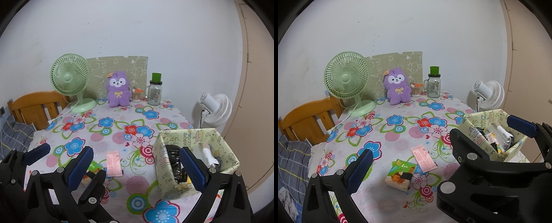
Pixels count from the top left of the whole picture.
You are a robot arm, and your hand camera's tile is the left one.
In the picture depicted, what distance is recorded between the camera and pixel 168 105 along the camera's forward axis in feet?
2.038

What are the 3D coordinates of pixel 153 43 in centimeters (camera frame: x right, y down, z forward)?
(11.2, -46.7, 54.2)

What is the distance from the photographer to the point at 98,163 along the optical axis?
0.904 feet

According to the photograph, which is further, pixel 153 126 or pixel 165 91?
pixel 165 91

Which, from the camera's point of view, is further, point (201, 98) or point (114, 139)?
point (201, 98)

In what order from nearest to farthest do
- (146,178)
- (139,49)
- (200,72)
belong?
(146,178) → (139,49) → (200,72)

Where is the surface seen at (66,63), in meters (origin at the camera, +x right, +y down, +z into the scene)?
(-0.315, -0.246, 0.357)

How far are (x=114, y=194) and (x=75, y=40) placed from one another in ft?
2.617

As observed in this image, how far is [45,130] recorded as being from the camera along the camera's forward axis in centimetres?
37.3

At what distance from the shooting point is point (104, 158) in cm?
29.5

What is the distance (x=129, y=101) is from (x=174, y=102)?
35.8cm

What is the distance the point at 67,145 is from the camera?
0.321 m

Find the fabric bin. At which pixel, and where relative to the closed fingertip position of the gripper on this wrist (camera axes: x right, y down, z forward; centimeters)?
(202, 137), offset (19.9, 2.3, 14.1)

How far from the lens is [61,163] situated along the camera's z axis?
0.826ft

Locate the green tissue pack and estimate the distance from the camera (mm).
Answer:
(93, 167), 254 mm

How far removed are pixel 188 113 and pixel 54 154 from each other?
3.129ft

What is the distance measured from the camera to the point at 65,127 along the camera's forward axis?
0.407m

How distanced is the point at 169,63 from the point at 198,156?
61.0cm

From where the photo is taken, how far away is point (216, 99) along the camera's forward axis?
0.640 metres
